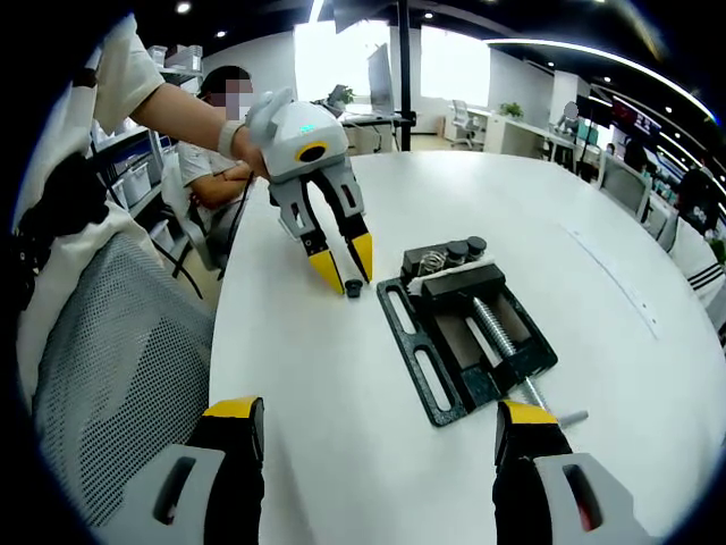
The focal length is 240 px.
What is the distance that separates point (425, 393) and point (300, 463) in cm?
11.1

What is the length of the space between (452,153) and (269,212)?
572 millimetres

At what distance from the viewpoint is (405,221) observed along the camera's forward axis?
1.133ft

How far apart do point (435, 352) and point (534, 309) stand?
0.136 m

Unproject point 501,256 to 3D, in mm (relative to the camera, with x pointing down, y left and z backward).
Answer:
(-44, -171, -289)

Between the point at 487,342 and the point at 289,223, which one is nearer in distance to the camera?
the point at 487,342

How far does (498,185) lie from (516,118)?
13.131ft

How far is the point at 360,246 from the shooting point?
0.237 meters

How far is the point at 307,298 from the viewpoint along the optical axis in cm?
24.7

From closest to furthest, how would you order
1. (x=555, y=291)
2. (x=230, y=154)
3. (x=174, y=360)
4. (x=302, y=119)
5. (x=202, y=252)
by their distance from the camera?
(x=302, y=119) < (x=174, y=360) < (x=230, y=154) < (x=555, y=291) < (x=202, y=252)

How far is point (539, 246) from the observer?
30.5 centimetres

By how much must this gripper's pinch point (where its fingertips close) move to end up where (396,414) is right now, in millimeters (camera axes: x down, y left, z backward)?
(34, -13, -38)

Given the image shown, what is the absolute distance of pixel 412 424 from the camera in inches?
6.23

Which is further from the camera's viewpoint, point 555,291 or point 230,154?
point 555,291

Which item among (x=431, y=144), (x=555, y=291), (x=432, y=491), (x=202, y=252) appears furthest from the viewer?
(x=431, y=144)

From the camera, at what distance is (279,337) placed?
21.4 cm

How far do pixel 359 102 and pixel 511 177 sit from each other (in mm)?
3749

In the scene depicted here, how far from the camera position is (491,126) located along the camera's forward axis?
2761mm

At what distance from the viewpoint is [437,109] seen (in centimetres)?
355.3

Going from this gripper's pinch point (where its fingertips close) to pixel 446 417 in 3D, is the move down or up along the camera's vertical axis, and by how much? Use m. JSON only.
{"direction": "down", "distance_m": 0.033}

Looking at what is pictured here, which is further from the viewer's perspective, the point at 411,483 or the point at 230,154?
the point at 230,154

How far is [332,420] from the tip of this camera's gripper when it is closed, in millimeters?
64

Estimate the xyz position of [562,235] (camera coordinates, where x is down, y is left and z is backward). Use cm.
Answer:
(-9.6, -34.2, -33.2)

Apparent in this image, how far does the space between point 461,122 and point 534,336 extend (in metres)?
4.395

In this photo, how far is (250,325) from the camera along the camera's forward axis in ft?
0.734

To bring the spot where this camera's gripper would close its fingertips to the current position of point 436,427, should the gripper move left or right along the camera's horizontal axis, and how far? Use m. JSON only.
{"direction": "right", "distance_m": 0.042}

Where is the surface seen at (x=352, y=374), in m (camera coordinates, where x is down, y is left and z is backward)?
(0.070, 0.018, -0.189)
